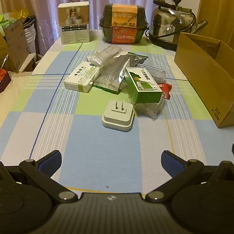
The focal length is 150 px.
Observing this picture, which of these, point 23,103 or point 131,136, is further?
point 23,103

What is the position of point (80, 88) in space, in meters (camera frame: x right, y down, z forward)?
(-0.095, -0.075, 0.388)

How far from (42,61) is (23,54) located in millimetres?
918

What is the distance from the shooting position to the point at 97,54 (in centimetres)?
44.0

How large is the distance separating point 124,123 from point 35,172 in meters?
0.240

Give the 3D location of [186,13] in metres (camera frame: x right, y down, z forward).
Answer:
(0.300, -0.437, 0.488)

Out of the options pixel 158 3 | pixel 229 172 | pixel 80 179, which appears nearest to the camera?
pixel 229 172

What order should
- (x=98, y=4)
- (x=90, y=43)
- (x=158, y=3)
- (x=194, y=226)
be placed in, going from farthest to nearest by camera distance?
1. (x=98, y=4)
2. (x=90, y=43)
3. (x=158, y=3)
4. (x=194, y=226)

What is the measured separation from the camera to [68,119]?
1.091ft

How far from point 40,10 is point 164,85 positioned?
162.4 cm

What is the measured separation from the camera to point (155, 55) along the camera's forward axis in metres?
0.560

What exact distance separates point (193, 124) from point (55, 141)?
1.042 ft

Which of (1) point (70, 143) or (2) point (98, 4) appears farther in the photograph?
(2) point (98, 4)

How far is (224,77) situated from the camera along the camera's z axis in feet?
0.936

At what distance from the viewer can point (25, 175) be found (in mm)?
73

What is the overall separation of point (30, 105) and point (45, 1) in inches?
58.84

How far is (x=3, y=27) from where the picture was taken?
73.3cm

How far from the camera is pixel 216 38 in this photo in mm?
723

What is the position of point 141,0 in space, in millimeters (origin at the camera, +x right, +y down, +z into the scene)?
(264, -1184, 1206)

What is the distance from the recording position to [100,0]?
1.217 meters

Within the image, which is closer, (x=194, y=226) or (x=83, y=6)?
(x=194, y=226)

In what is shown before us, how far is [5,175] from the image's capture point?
63 millimetres

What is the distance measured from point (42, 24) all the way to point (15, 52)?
24.42 inches
